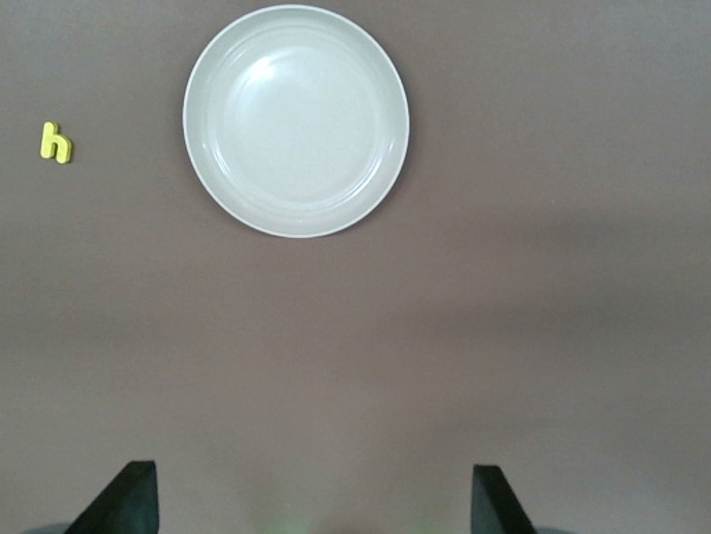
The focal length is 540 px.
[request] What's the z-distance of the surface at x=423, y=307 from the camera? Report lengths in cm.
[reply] Approx. 55.6 centimetres
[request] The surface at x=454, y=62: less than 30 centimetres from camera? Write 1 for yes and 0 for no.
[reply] 0
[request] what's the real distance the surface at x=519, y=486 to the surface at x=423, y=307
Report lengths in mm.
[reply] Approx. 263 millimetres
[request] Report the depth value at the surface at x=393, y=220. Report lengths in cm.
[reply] Approx. 52.7 centimetres
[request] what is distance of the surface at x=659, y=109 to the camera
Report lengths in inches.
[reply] Approx. 19.6 inches
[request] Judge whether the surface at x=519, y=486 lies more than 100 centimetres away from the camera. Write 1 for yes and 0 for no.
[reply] 0
